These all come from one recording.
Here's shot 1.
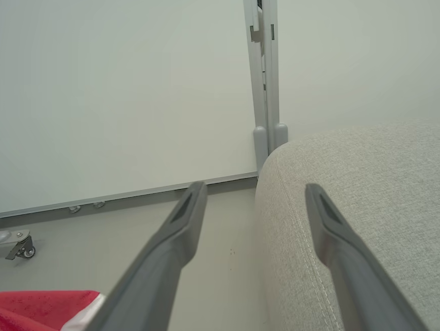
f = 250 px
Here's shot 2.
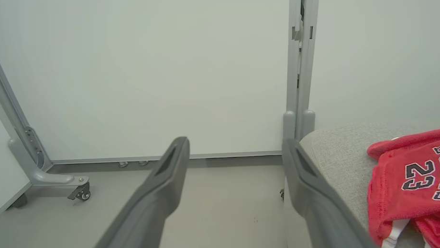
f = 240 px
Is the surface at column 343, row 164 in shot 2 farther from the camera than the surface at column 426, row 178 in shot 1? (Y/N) Y
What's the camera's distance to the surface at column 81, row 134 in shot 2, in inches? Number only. 34.8
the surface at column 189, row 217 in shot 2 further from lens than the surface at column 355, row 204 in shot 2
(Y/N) Y
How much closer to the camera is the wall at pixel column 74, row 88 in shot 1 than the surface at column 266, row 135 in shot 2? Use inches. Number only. 6.3
